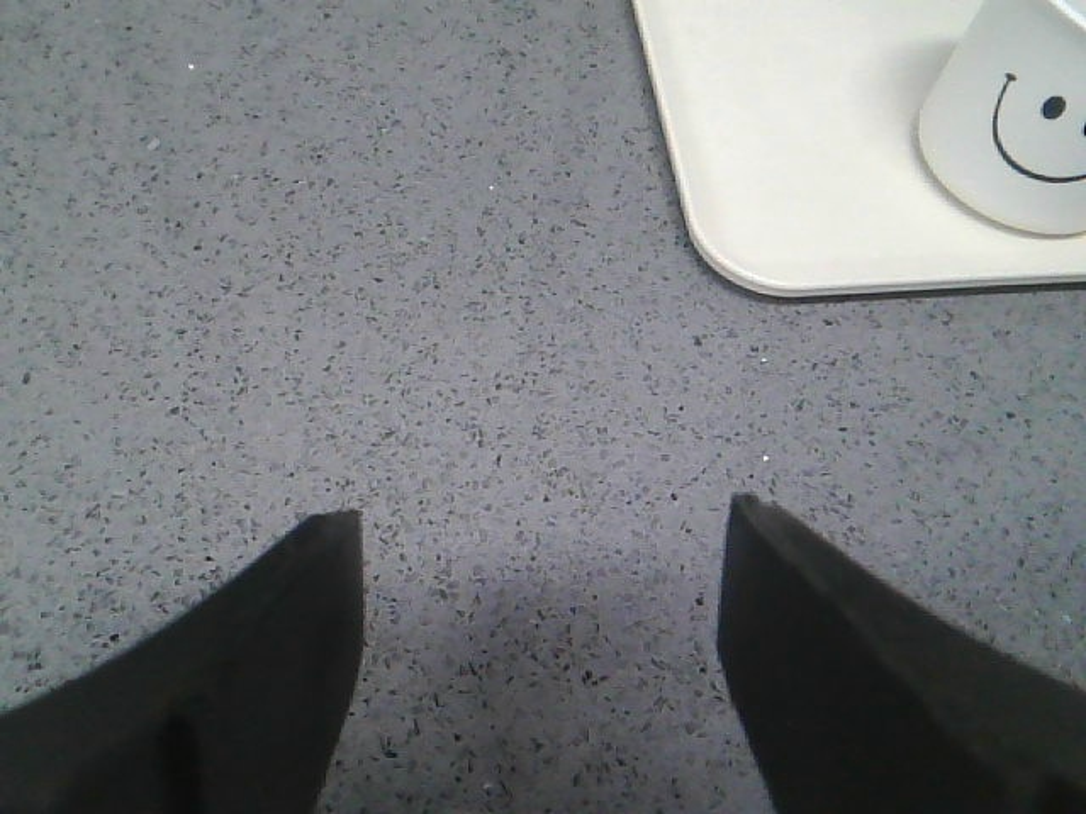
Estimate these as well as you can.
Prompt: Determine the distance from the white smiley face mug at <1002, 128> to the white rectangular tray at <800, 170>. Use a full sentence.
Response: The distance separating the white smiley face mug at <1002, 128> and the white rectangular tray at <800, 170> is roughly 7.1 cm.

